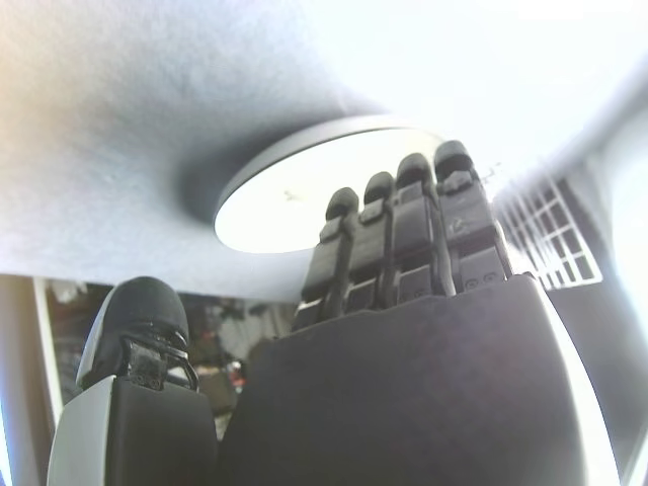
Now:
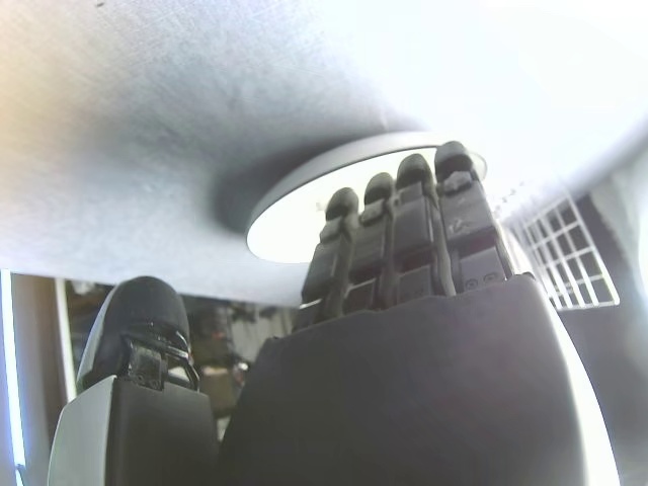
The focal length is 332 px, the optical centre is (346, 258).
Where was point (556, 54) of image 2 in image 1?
[508, 33]
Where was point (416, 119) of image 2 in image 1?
[377, 103]
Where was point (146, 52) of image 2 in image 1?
[86, 38]
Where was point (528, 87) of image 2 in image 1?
[485, 68]
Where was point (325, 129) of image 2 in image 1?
[283, 114]
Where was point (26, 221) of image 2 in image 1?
out of view
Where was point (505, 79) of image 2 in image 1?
[460, 60]
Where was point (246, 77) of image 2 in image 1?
[193, 62]
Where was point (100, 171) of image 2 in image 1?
[57, 162]
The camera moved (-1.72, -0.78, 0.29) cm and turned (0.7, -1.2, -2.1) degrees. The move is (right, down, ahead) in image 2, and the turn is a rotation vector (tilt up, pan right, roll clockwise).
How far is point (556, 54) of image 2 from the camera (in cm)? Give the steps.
Same point in image 1: (508, 33)
Lens distortion: small
Without the rotation = (508, 33) rotated by (-0.7, 1.2, 2.1) degrees = (523, 43)
Shift in x = 523 - 556 = -33 px
Pixels from centre = 523 - 346 = 177 px
Depth = (focal length * move right - pixels from centre * move ahead) / shift = (332 * (-1.72) - 177 * 0.29) / (-33) = (-571.04 - 51.33) / (-33) = -622.37 / (-33) = 18.9 cm
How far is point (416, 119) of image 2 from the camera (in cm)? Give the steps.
Same point in image 1: (377, 103)
Lens distortion: small
Without the rotation = (377, 103) rotated by (-0.7, 1.2, 2.1) degrees = (389, 109)
Shift in x = 389 - 416 = -27 px
Pixels from centre = 389 - 346 = 43 px
Depth = (focal length * move right - pixels from centre * move ahead) / shift = (332 * (-1.72) - 43 * 0.29) / (-27) = (-571.04 - 12.47) / (-27) = -583.51 / (-27) = 21.6 cm
